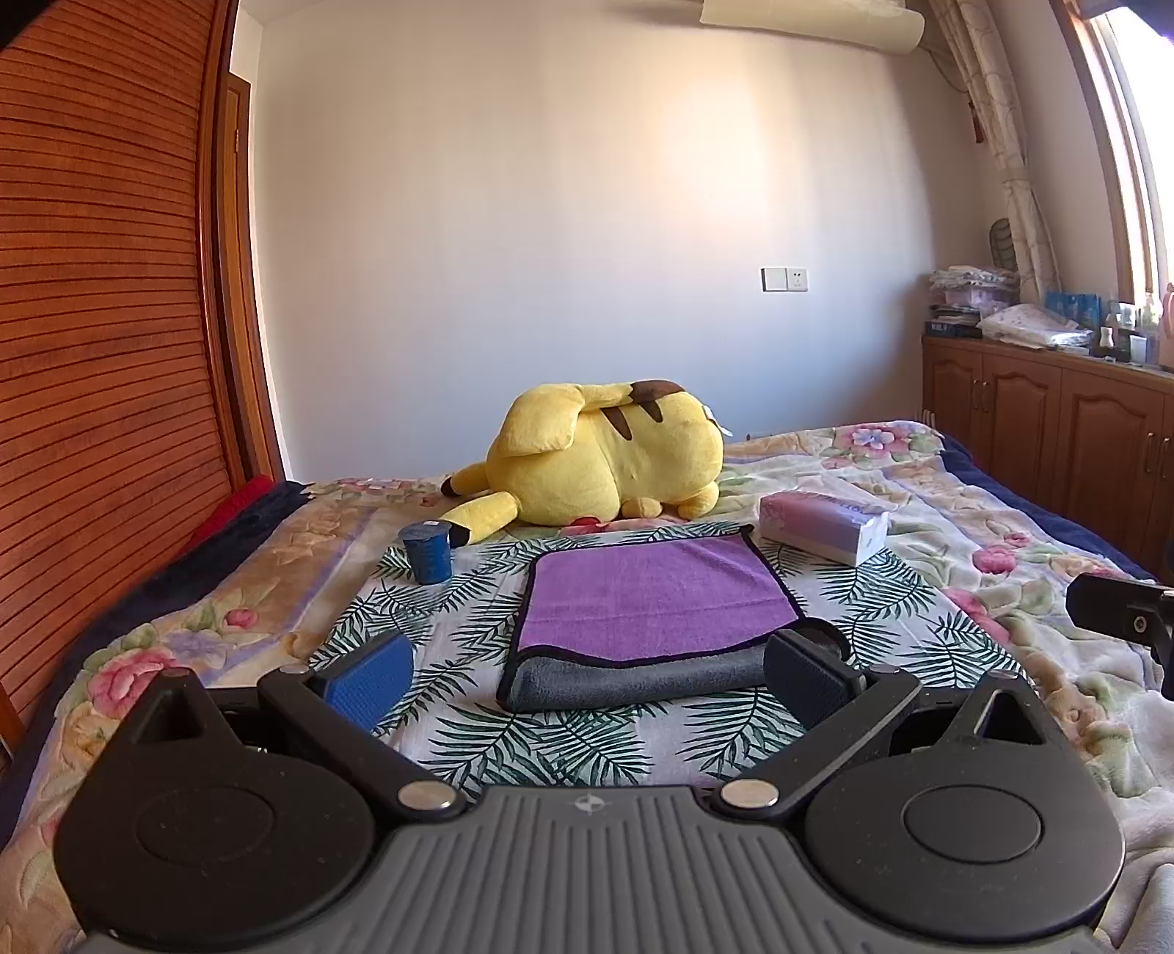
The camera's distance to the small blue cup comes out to 65.0 cm.
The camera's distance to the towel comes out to 59.0 cm.
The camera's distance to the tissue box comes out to 62.7 cm.
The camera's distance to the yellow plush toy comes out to 86.6 cm.
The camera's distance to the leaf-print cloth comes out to 60.3 cm.
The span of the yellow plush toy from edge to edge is 22.4 cm.
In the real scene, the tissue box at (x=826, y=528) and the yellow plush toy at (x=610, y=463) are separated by 36.5 cm, point to point.
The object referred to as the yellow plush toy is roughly 39.0 cm long.
